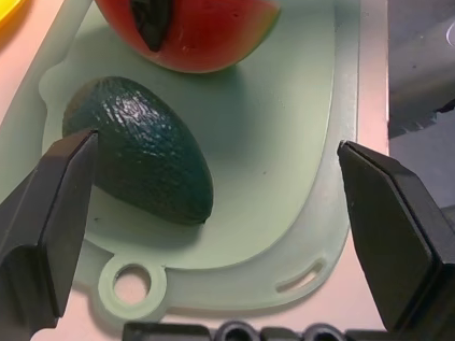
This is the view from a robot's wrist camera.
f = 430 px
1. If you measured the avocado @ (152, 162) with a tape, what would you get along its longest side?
Roughly 86 millimeters
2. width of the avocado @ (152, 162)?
Roughly 48 millimeters
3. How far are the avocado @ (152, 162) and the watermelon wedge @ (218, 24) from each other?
Roughly 80 millimeters
